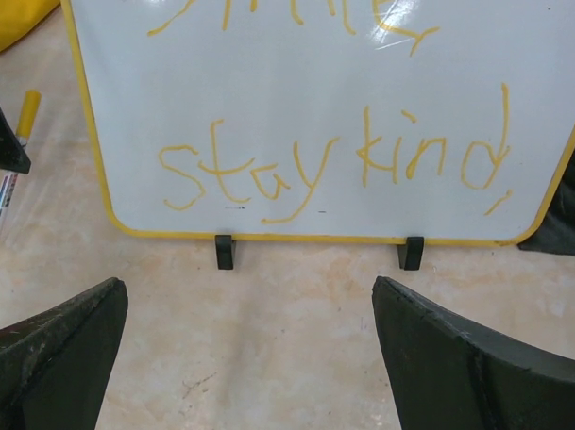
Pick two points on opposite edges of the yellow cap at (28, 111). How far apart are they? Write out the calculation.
Physical size ≈ 4.2 cm
Edge pixels: (22, 137), (34, 91)
Size in the image = √((34 − 22)² + (137 − 91)²) = 48 px
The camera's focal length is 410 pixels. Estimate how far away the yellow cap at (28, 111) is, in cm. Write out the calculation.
Distance = focal length × physical size / size in the image = 410 × 4.2 / 48 = 35.9 cm
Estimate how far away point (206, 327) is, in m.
0.339
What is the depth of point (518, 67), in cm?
26.1
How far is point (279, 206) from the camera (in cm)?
32.2
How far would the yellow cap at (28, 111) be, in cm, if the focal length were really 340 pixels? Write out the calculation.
Distance = focal length × physical size / size in the image = 340 × 4.2 / 48 = 29.8 cm
